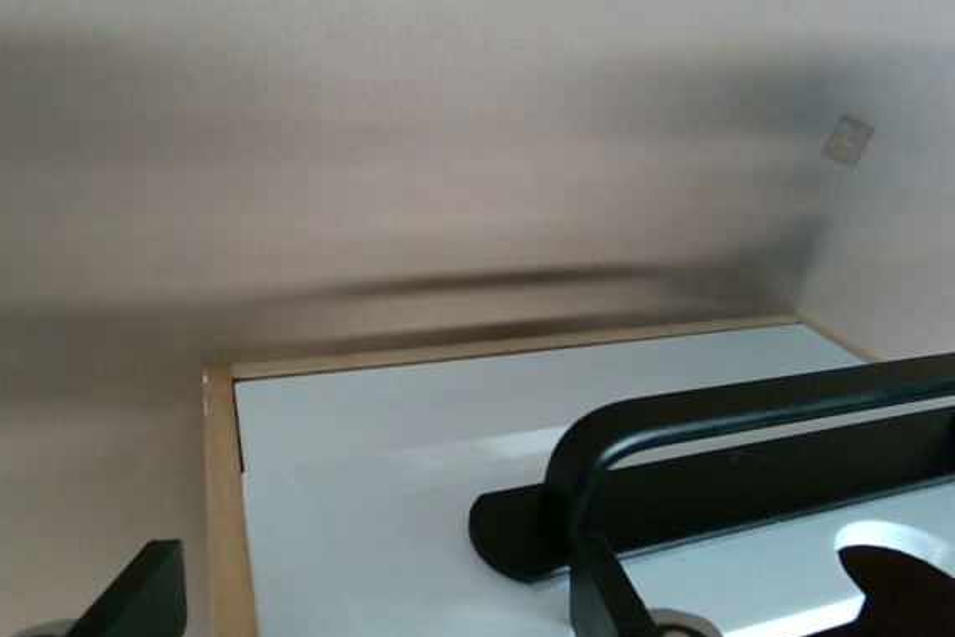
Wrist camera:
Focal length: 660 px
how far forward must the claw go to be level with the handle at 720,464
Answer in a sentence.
The remaining forward travel before the fingers are even with the handle at 720,464 is 6.1 cm.
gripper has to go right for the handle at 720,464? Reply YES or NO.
YES
